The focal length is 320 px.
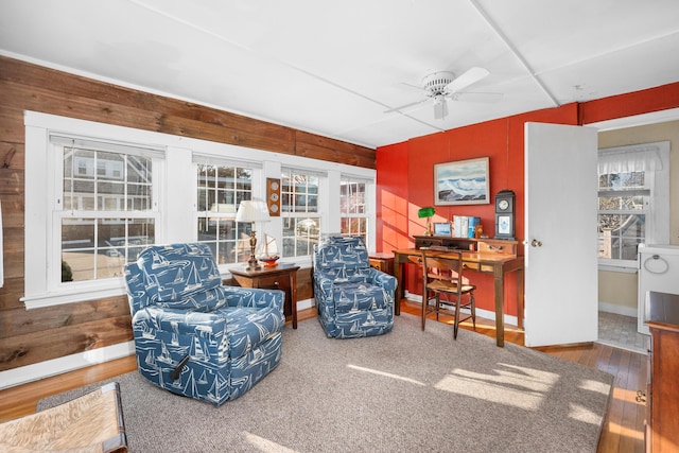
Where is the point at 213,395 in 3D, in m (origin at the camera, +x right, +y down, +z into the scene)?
(-0.81, 1.09, 2.05)

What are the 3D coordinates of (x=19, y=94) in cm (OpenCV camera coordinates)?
(-239, -98, 237)

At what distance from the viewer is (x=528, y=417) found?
196 centimetres

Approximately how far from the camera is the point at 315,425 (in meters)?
1.89

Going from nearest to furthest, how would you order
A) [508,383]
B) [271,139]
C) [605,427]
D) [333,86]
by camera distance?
[605,427] → [508,383] → [333,86] → [271,139]

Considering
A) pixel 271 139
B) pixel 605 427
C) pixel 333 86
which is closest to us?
pixel 605 427

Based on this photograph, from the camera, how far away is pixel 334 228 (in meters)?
4.67

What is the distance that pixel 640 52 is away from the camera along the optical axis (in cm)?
229

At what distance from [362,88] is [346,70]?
377 millimetres

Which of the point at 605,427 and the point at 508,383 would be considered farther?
the point at 508,383

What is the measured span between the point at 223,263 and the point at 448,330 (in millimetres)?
2613

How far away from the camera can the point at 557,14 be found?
6.17 ft

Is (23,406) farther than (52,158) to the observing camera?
No

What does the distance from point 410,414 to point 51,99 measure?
3511 millimetres

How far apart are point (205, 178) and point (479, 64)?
2843 mm

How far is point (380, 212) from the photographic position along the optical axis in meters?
5.18

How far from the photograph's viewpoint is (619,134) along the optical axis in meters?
3.97

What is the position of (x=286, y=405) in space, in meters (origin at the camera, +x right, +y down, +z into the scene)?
(-0.35, 1.18, 2.08)

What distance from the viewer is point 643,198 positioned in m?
3.87

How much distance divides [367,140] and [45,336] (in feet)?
13.8

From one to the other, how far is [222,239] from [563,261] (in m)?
3.54

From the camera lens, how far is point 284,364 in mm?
2652

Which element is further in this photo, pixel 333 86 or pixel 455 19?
pixel 333 86
